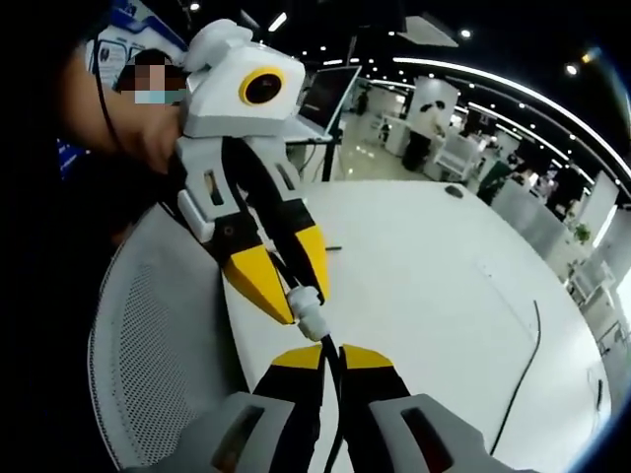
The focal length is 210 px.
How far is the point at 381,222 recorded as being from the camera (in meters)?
0.54

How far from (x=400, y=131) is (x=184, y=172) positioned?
421.3cm

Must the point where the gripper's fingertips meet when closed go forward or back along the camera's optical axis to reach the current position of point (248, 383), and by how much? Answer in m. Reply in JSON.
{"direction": "forward", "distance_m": 0.090}

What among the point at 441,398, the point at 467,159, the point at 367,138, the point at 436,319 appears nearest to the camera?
the point at 441,398

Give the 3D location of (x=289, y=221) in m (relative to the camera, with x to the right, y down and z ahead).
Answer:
(-0.022, -0.015, 0.130)

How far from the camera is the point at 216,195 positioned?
108 millimetres

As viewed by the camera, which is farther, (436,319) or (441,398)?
(436,319)

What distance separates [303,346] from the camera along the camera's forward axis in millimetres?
271

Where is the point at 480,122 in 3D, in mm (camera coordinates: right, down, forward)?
(2458, -1928, 2165)

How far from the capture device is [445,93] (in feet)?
12.28

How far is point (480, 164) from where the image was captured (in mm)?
3965

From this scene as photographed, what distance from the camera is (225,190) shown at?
10.9 centimetres

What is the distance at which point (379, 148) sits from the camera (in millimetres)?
4024

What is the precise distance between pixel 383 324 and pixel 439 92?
243.71 inches

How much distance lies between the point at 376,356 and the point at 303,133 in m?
0.63

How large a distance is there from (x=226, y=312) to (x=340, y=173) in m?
2.61

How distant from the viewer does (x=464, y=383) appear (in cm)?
23.0

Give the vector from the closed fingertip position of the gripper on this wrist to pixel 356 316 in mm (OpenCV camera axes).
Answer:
(47, 54, 195)

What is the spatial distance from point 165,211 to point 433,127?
360.4 centimetres

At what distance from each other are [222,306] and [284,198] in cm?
26.4

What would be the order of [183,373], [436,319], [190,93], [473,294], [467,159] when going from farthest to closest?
[467,159], [473,294], [436,319], [183,373], [190,93]

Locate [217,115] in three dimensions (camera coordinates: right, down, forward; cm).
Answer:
(-6.6, -8.0, 9.8)

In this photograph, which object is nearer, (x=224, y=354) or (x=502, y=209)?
(x=224, y=354)

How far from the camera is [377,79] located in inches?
169.40

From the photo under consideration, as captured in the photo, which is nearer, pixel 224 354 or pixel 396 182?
pixel 224 354

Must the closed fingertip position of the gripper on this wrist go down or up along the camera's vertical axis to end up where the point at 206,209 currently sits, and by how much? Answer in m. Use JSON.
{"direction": "up", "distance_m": 0.081}

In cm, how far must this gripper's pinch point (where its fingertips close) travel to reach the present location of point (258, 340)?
18.7
